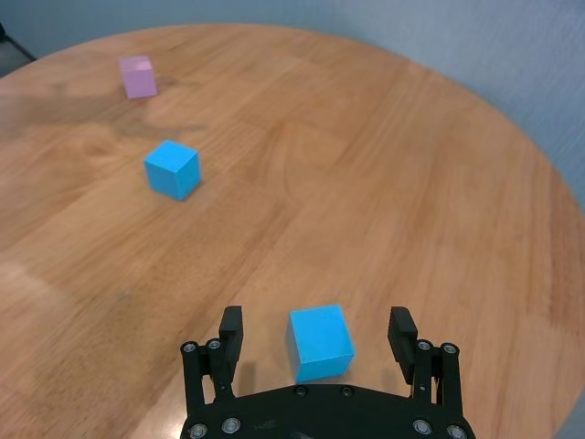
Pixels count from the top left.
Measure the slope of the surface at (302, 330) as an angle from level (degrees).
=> 1°.
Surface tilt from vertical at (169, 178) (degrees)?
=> 1°.
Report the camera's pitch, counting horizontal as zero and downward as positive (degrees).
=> 48°.
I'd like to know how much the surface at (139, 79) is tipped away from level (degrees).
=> 89°.
